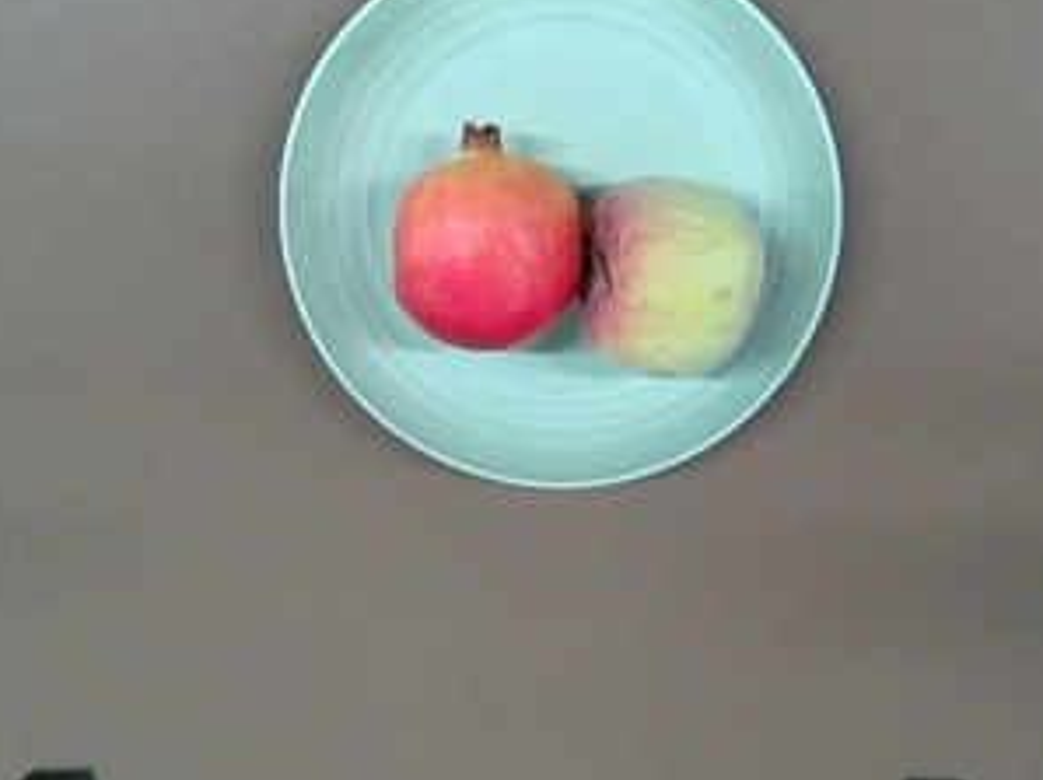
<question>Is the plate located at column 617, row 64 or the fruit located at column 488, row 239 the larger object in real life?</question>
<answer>The plate</answer>
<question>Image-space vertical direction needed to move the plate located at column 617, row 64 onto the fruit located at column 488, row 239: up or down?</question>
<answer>Down</answer>
